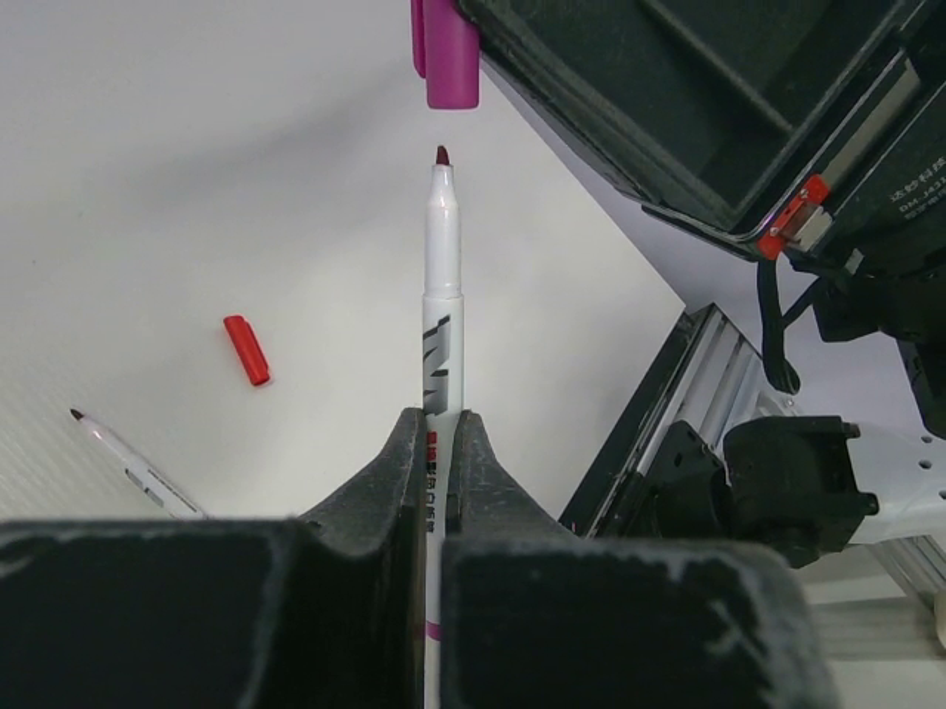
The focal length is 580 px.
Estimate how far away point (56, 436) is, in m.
0.266
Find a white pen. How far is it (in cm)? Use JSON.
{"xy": [150, 480], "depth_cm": 27.9}
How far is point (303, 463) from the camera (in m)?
0.325
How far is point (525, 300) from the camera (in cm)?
48.5
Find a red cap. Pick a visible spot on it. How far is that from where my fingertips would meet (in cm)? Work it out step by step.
Where the fingertips would meet: at (476, 431), depth ~ 14.9 cm
Red cap: at (244, 340), depth ~ 32.7 cm
Ahead = object depth - fingertip depth = 32.7 - 14.9 = 17.8 cm
Right of the fingertips ~ -13.0 cm
Down from the fingertips ~ -2.9 cm
Distance = sqrt(ahead**2 + right**2 + down**2) = sqrt(17.8**2 + (-13.0)**2 + (-2.9)**2) = 22.2 cm
